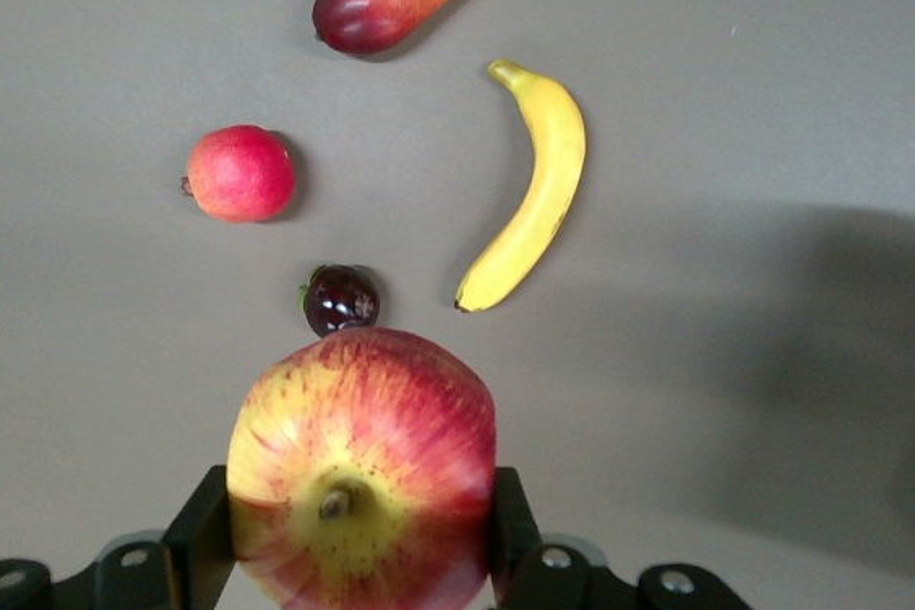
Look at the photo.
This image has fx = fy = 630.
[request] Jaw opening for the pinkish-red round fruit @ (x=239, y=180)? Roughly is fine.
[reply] Approximately 8 cm
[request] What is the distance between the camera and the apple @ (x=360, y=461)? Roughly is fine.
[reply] Approximately 13 cm
